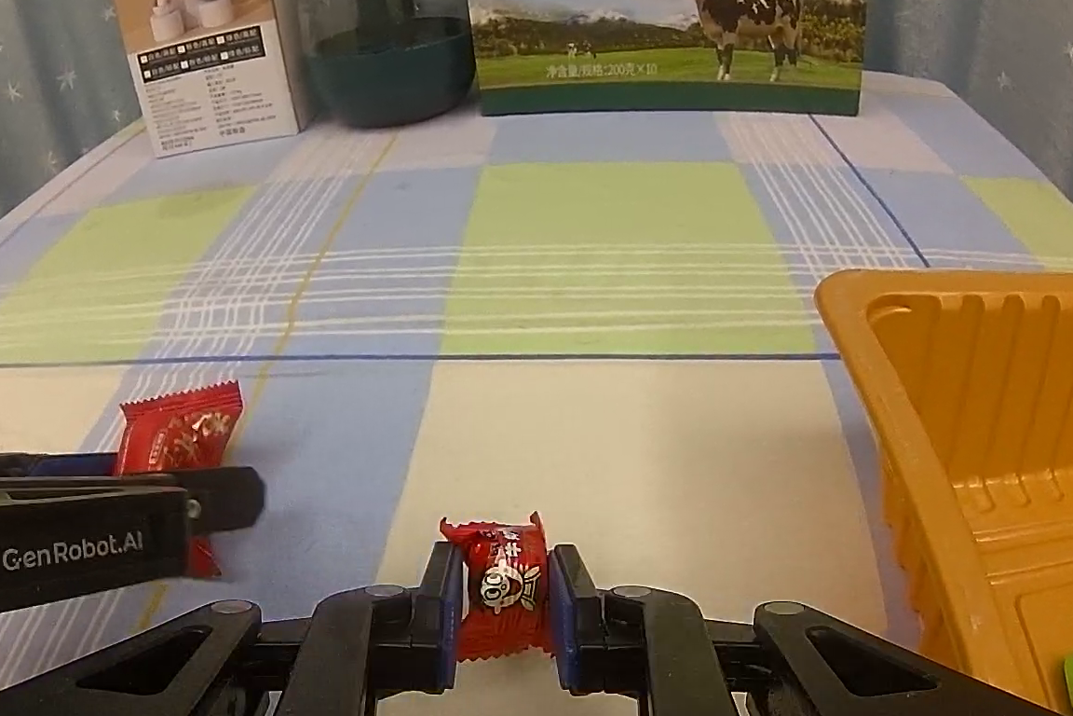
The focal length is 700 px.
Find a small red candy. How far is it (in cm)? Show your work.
Pixel: (503, 555)
Endpoints: (492, 523), (502, 656)
Size in the image = sqrt((502 - 492)^2 + (656 - 523)^2) = 133 px
Actual size ≈ 2.8 cm
Distance from the camera = focal length * actual size / size in the image = 700 * 2.8 / 133 = 14.7 cm
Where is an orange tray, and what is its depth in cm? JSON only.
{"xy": [1062, 428], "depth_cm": 17.8}
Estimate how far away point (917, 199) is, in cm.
32.9
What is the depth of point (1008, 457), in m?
0.18
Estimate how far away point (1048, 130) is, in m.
0.55
